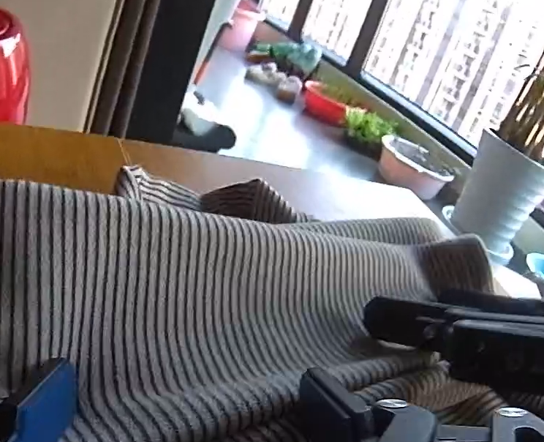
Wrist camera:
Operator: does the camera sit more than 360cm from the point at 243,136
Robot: no
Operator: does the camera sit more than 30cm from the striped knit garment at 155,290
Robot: no
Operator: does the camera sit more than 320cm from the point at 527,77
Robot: no
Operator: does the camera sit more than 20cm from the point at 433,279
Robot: yes
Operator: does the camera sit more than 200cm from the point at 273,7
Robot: yes
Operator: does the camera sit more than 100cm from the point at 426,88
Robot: yes
